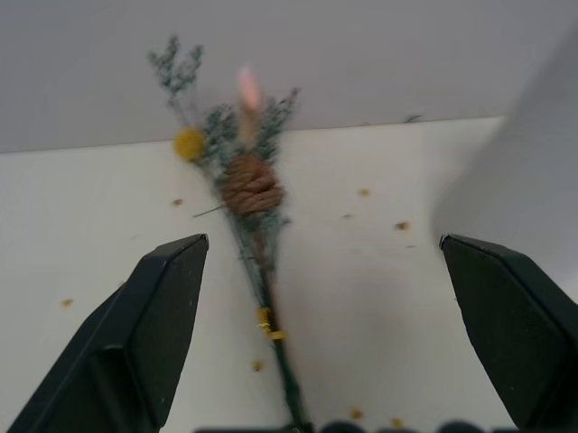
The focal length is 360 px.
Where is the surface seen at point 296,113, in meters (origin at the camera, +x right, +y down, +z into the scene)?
(0.007, -0.096, 0.324)

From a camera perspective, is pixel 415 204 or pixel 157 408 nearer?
pixel 157 408

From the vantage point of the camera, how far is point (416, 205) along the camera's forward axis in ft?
0.885

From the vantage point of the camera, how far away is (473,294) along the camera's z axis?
8.7cm

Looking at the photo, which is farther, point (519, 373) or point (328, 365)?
point (328, 365)

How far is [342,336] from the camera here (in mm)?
203

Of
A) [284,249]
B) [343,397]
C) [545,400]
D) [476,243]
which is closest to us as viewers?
[545,400]

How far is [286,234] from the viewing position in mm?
247

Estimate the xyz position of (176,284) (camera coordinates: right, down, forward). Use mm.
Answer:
(-25, 15, 79)

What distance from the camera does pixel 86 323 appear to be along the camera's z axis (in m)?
0.064

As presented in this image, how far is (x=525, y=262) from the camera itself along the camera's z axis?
2.97 inches

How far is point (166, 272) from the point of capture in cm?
7.5

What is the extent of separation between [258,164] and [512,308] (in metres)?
0.204

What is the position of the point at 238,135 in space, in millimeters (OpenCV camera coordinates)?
(-40, -67, 285)

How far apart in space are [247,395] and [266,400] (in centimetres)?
1.1

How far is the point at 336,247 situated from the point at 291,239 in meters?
0.031

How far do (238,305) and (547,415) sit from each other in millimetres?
168

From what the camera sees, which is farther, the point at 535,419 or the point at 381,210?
the point at 381,210

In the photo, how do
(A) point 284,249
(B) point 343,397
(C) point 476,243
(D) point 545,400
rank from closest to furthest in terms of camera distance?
(D) point 545,400 < (C) point 476,243 < (B) point 343,397 < (A) point 284,249

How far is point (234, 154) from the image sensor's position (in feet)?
0.886

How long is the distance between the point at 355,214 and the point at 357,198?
16 mm

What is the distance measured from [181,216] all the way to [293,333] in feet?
0.380

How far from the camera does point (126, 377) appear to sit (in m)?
0.062
